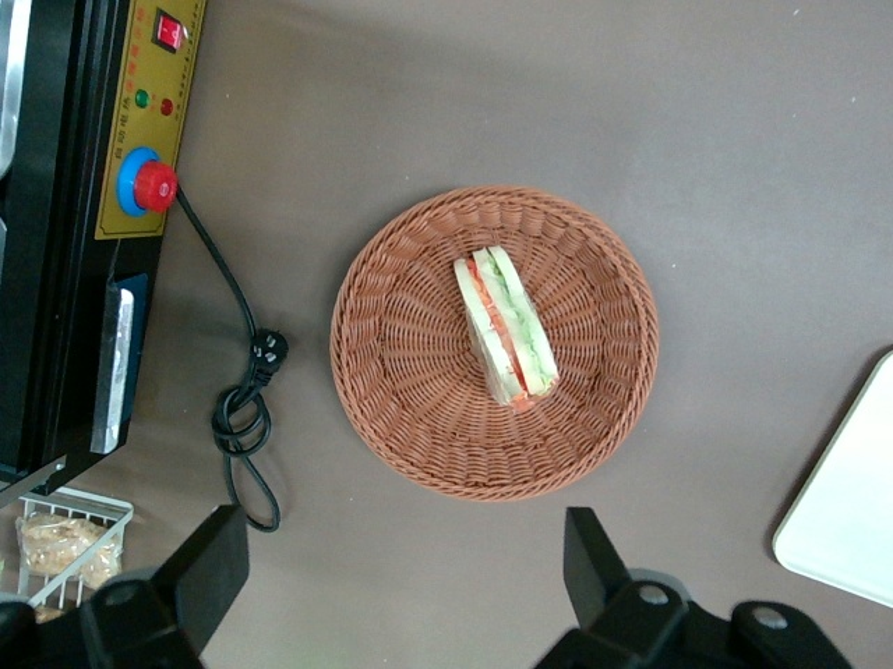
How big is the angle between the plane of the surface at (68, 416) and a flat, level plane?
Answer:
88 degrees
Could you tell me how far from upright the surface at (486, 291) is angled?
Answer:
44 degrees
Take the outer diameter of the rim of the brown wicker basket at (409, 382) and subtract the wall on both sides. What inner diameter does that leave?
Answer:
10.8 in
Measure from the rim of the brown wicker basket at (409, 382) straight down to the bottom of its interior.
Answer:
1.7 in
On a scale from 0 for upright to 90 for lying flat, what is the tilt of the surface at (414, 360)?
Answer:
89 degrees
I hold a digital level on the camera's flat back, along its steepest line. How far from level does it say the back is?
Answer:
13 degrees
